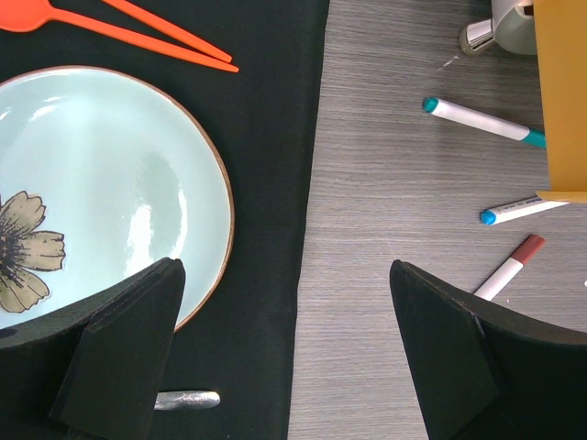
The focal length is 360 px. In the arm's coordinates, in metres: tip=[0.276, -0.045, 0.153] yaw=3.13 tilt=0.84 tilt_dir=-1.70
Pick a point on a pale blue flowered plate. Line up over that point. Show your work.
Pale blue flowered plate: pixel (115, 185)
Where the gripper would land: (266, 238)
Offset right in the image ≈ -0.108 m
Offset up in the image ≈ 0.040 m
Image right, in the arm's axes = (cos(yaw), sin(yaw)) = (cos(3.13), sin(3.13)) = (-1.000, 0.012)
Image up, in the arm's axes = (-sin(yaw), cos(yaw)) = (-0.012, -1.000)
Move = offset right × image right + offset up × image up = -0.108 × (-1.000, 0.012) + 0.040 × (-0.012, -1.000) = (0.108, -0.041) m
Goal = tip + move = (0.276, -0.045) + (0.108, -0.041) = (0.384, -0.086) m
Distance to move = √(0.108² + (-0.041)²) = 0.116 m
Lined up to begin with (within 0.02 m)? 0.116 ≥ 0.02, so no
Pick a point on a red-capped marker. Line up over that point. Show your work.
Red-capped marker: pixel (530, 247)
Where the gripper would land: (266, 238)
Offset right in the image ≈ 0.231 m
Offset up in the image ≈ -0.011 m
Image right, in the arm's axes = (cos(yaw), sin(yaw)) = (cos(3.13), sin(3.13)) = (-1.000, 0.012)
Image up, in the arm's axes = (-sin(yaw), cos(yaw)) = (-0.012, -1.000)
Move = offset right × image right + offset up × image up = 0.231 × (-1.000, 0.012) + (-0.011) × (-0.012, -1.000) = (-0.231, 0.014) m
Goal = tip + move = (0.276, -0.045) + (-0.231, 0.014) = (0.045, -0.031) m
Distance to move = √((-0.231)² + 0.014²) = 0.231 m
Lined up to begin with (within 0.02 m)? 0.231 ≥ 0.02, so no
